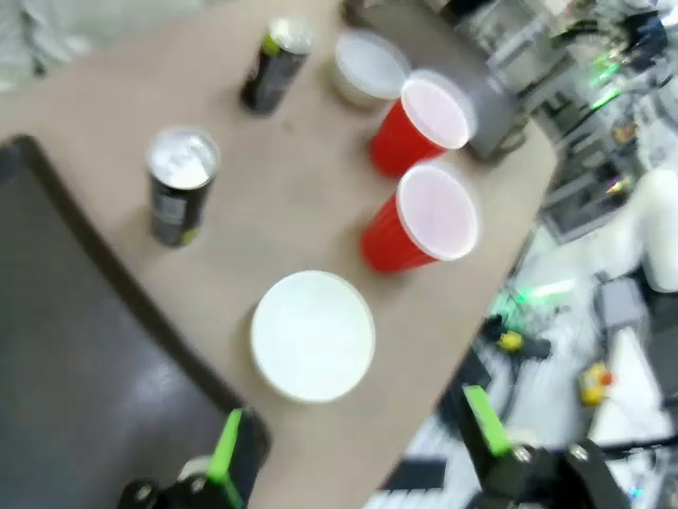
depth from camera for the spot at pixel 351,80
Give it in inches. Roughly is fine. About 19in.
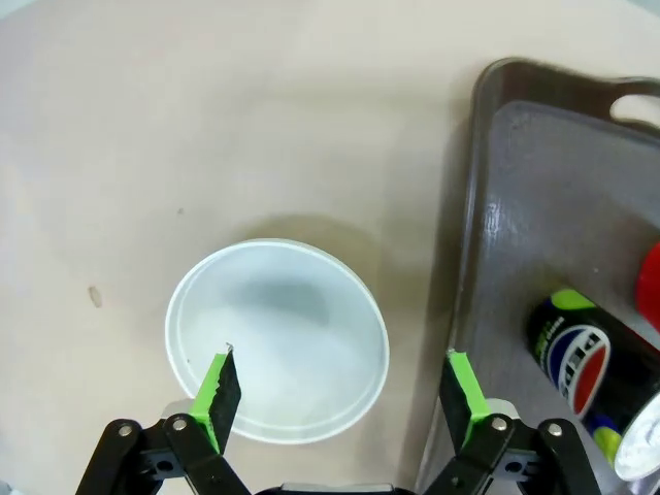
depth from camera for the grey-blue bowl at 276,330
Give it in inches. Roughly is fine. About 9in.
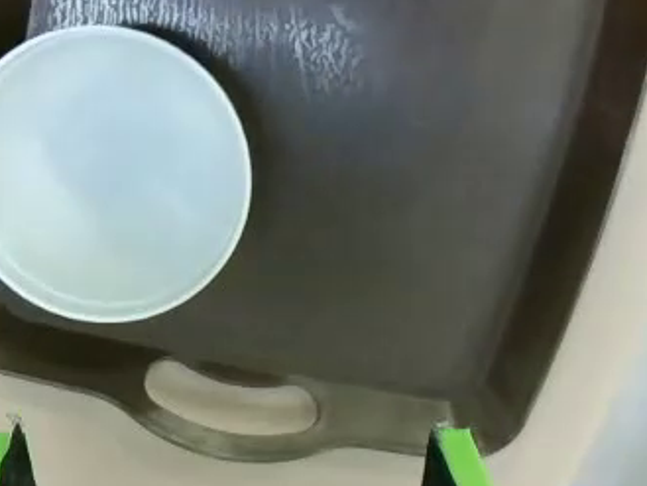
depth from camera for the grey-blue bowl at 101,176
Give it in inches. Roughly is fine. About 12in.
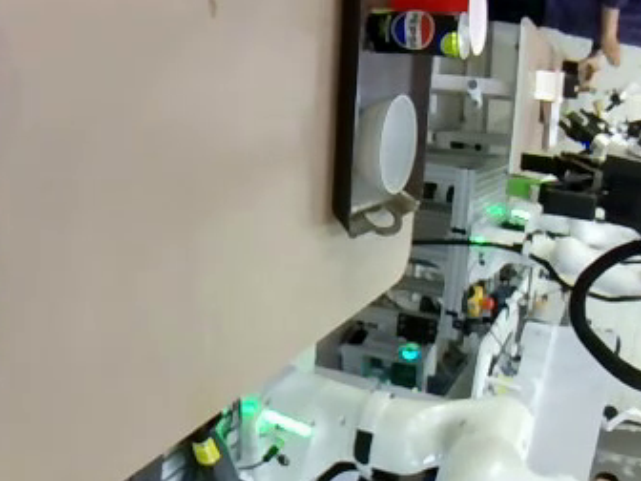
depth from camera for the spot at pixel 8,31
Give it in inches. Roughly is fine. About 15in.
